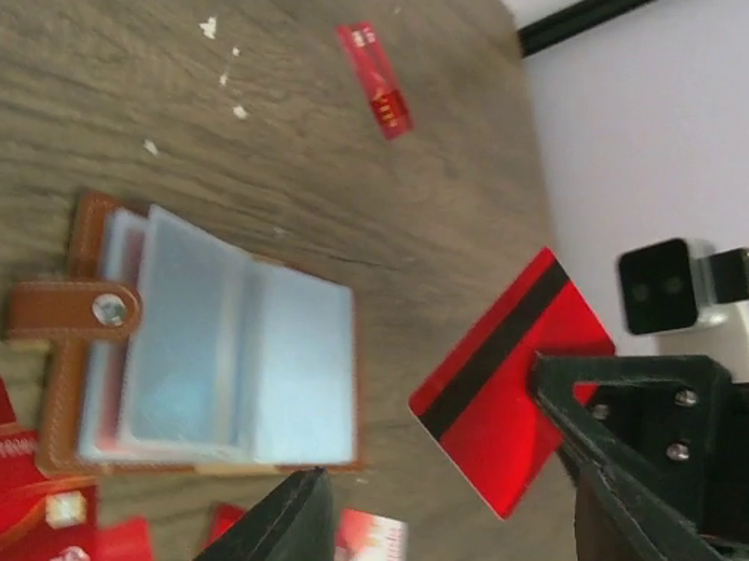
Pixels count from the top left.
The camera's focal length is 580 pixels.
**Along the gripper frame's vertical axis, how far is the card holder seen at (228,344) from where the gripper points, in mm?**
The up/down offset of the card holder seen at (228,344) from the tool axis, in the gripper's frame, is 54 mm down.

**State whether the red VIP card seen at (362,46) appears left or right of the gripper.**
To center on the red VIP card seen at (362,46), the arm must translate left.

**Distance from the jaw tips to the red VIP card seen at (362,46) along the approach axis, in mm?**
For the fingertips to be even with the red VIP card seen at (362,46), the arm must advance 390 mm.

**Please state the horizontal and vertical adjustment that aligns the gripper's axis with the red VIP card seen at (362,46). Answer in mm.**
The in-plane displacement from the gripper axis to the red VIP card seen at (362,46) amounts to 67 mm to the left and 57 mm up.

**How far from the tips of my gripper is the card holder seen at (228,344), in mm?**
The separation between the fingertips and the card holder seen at (228,344) measures 183 mm.

